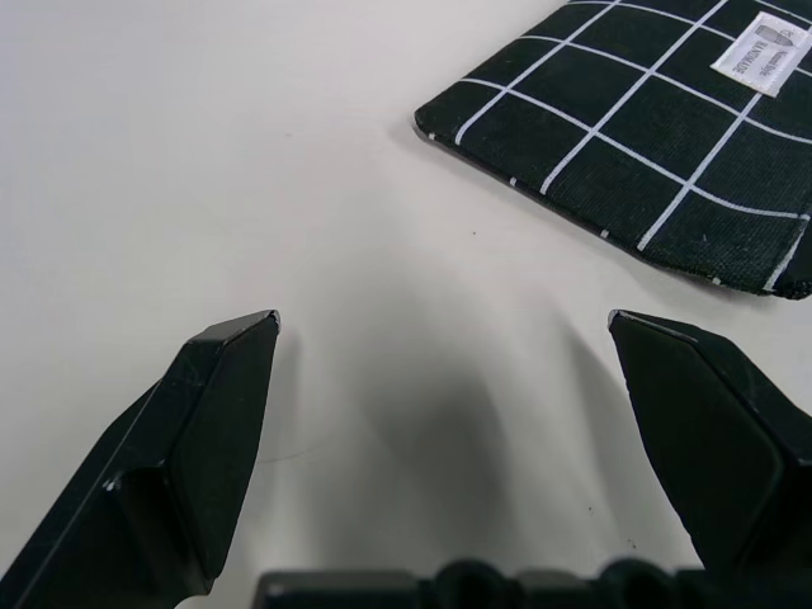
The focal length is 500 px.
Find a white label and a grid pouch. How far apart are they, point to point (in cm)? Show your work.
White label: at (763, 57), depth ≈ 18.2 cm
Grid pouch: at (604, 114), depth ≈ 16.4 cm
Offset in the image plane ≈ 7.2 cm
Depth offset = 18.2 - 16.4 = 1.8 cm
Distance = √(offset in the image plane² + depth offset²) = √(7.2² + 1.8²) = 7.4 cm
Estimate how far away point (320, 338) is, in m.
0.130
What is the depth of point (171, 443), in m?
0.061
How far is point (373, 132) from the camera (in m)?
0.178
